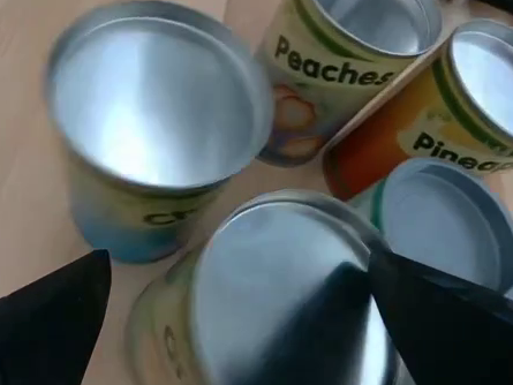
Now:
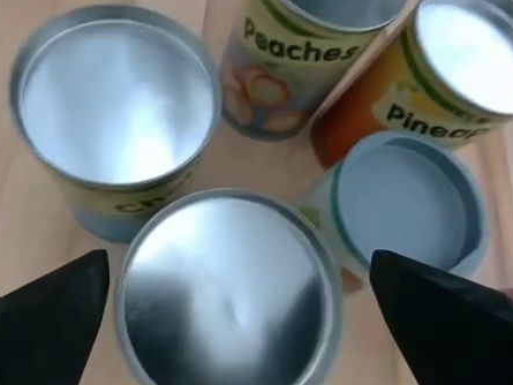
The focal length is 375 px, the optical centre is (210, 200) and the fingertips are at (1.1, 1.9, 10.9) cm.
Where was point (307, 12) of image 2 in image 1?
[350, 33]
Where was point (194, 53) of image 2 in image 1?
[240, 62]
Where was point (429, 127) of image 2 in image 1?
[458, 158]
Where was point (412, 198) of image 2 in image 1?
[449, 227]
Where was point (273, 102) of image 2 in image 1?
[296, 124]
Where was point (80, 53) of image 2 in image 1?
[119, 49]
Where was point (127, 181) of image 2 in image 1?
[170, 185]
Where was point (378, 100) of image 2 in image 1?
[406, 128]
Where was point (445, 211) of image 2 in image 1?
[477, 243]
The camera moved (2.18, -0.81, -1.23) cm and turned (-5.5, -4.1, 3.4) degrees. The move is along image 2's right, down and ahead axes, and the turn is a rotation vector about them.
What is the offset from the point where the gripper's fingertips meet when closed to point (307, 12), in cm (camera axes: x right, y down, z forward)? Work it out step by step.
In image 1: (350, 33)
Lens distortion: small
Without the rotation = (350, 33) rotated by (5.5, 4.1, -3.4) degrees = (377, -28)
Disparity in x = 377 - 307 = 70 px
Pixels from centre = 377 - 210 = 167 px
Depth = (focal length · move right - pixels from centre · move ahead) / disparity = (375 · 2.18 - 167 · (-1.23)) / 70 = (817.5 - (-205.41)) / 70 = 1022.91 / 70 = 14.6 cm
Right of the camera = (x - centre x) · depth / focal length = (307 - 210) · 14.6 / 375 = 3.8 cm
Down from the camera = (y - centre y) · depth / focal length = (12 - 200) · 14.6 / 375 = -7.3 cm
From the fingertips = (right, down, depth) - fingertips = (3.8, -7.3, 14.6) - (1.1, 1.9, 10.9) = (2.7, -9.2, 3.7) cm
Between the fingers? no
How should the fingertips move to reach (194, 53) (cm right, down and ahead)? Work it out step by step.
In image 1: (240, 62)
Lens distortion: small
Without the rotation = (240, 62) rotated by (5.5, 4.1, -3.4) degrees = (259, 16)
Disparity in x = 259 - 194 = 65 px
Pixels from centre = 259 - 210 = 49 px
Depth = (focal length · move right - pixels from centre · move ahead) / disparity = (375 · 2.18 - 49 · (-1.23)) / 65 = (817.5 - (-60.27)) / 65 = 877.77 / 65 = 13.5 cm
Right of the camera = (x - centre x) · depth / focal length = (194 - 210) · 13.5 / 375 = -0.6 cm
Down from the camera = (y - centre y) · depth / focal length = (53 - 200) · 13.5 / 375 = -5.3 cm
From the fingertips = (right, down, depth) - fingertips = (-0.6, -5.3, 13.5) - (1.1, 1.9, 10.9) = (-1.7, -7.2, 2.6) cm
Between the fingers? no
